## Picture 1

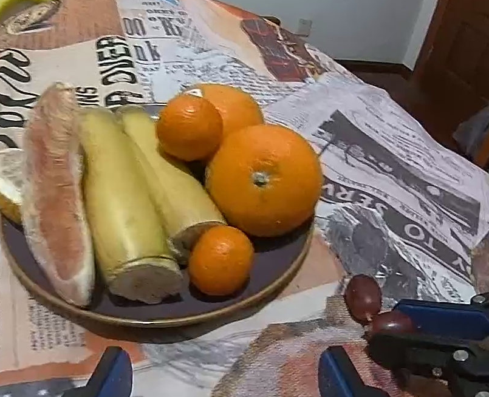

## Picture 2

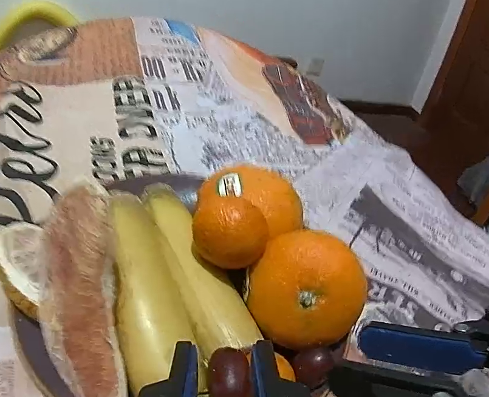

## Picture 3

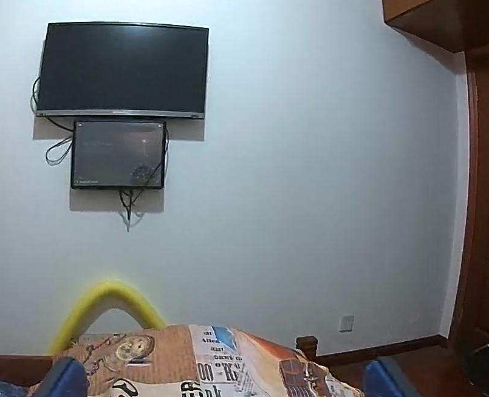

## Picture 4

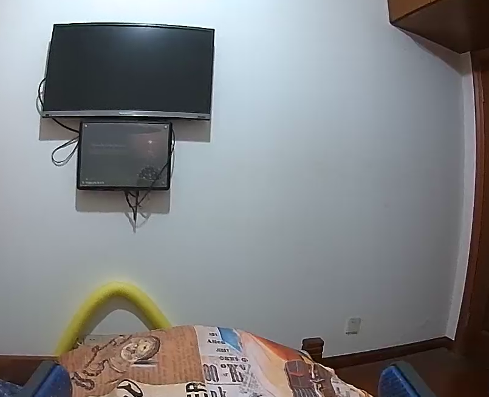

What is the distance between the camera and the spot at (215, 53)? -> It's about 167.4 cm away.
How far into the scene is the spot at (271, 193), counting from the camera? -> Maybe 177.1 cm.
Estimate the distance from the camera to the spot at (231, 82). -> Looks like 170.1 cm.
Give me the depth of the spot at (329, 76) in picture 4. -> Approximately 185.8 cm.
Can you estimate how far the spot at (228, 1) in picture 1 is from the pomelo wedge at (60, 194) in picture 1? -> They're about 157.1 cm apart.
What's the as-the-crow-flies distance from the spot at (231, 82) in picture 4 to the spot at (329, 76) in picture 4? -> approx 53.2 cm
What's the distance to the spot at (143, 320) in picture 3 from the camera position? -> That's 158.2 cm.
